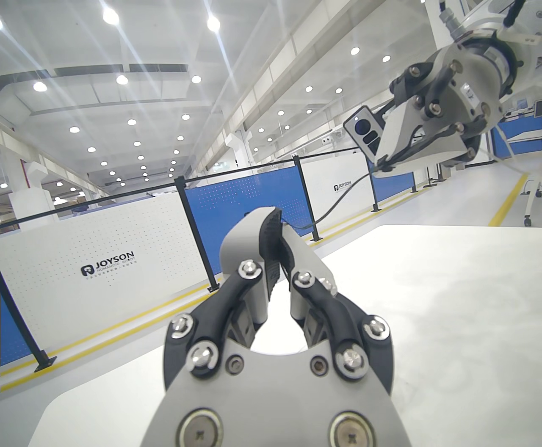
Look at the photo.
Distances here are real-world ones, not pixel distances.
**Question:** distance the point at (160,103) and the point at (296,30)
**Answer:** 329.6 cm.

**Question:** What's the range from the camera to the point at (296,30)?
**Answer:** 391.1 cm.

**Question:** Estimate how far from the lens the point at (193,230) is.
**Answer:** 198.6 cm.

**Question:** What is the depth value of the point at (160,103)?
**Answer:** 444.1 cm.

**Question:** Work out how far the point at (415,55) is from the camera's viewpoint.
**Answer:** 386.1 cm.

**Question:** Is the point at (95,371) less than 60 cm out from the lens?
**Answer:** Nope.

